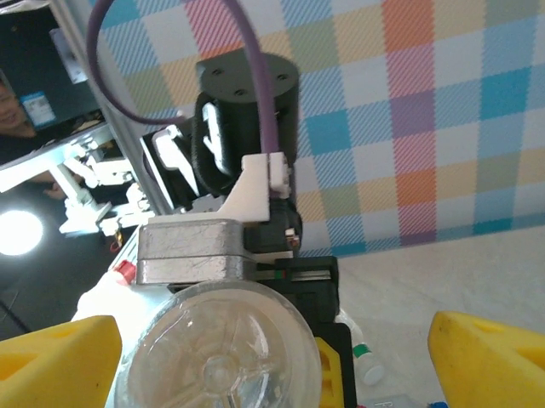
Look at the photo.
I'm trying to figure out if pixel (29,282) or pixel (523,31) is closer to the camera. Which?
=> pixel (523,31)
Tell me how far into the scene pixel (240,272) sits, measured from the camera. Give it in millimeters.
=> 123mm
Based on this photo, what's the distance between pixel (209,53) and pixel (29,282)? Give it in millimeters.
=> 2680mm
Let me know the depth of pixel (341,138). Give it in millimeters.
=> 718mm
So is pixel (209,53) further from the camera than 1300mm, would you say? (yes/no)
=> no
